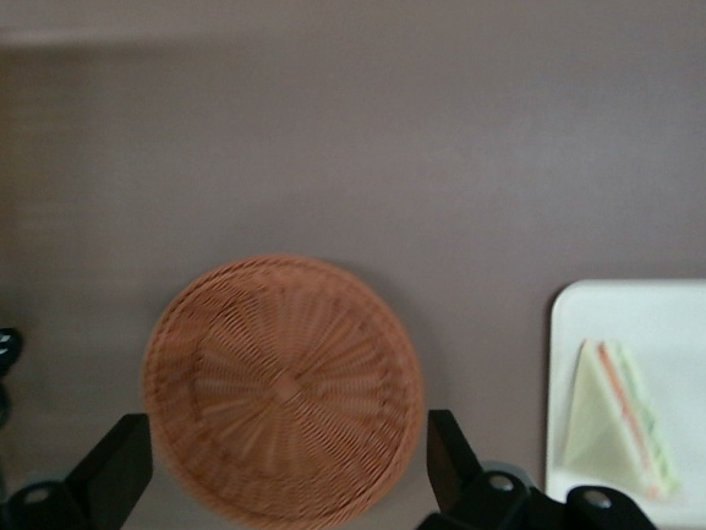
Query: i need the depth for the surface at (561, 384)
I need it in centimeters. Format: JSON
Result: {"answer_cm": 51.1}
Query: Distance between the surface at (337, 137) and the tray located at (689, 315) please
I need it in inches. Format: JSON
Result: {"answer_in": 16.3}
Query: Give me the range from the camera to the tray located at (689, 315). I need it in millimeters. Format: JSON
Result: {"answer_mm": 494}
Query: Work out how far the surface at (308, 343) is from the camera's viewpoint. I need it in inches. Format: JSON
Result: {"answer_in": 20.5}
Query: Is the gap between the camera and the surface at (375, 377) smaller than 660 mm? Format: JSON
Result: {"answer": true}
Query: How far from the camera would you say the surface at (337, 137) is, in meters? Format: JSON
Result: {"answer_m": 0.509}
